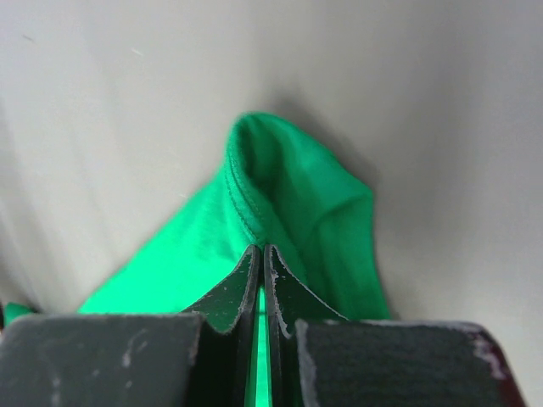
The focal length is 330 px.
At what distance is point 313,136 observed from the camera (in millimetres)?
150

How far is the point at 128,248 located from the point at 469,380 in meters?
0.271

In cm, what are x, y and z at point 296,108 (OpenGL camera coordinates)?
(1.1, 4.4, -15.0)

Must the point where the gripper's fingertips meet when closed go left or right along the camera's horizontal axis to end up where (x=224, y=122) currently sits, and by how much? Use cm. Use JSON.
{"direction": "left", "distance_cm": 2.1}

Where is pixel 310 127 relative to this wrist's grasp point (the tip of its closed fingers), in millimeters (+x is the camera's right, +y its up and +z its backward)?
(21, 56, -1)

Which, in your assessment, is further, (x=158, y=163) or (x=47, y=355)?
(x=158, y=163)

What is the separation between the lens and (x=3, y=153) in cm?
33.1

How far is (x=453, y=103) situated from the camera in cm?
11.8

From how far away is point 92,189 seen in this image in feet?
0.872

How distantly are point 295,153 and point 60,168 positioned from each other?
0.797 ft

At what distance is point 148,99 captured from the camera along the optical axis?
0.197m

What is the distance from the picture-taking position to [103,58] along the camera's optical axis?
0.206 metres

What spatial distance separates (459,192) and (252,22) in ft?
0.371

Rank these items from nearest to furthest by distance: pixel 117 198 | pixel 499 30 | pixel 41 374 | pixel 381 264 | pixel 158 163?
pixel 41 374
pixel 499 30
pixel 381 264
pixel 158 163
pixel 117 198

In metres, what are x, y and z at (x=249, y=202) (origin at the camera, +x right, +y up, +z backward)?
(-0.009, 0.002, -0.129)

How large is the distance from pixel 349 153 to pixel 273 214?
0.043m

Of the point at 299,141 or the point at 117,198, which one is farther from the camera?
the point at 117,198

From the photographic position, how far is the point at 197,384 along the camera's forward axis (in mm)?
31

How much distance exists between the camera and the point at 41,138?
0.281 metres

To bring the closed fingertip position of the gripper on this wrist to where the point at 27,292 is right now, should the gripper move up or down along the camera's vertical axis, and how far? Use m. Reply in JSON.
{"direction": "down", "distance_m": 0.097}

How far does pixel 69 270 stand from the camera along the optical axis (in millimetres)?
345

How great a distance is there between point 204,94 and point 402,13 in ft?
0.331

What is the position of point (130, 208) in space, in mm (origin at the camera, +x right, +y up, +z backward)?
(-105, -1, -246)

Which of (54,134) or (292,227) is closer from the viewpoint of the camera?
(292,227)

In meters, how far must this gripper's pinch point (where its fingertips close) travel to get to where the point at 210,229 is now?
0.041

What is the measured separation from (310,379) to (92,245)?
314mm

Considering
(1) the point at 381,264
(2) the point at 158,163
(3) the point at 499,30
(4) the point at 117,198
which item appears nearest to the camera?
(3) the point at 499,30
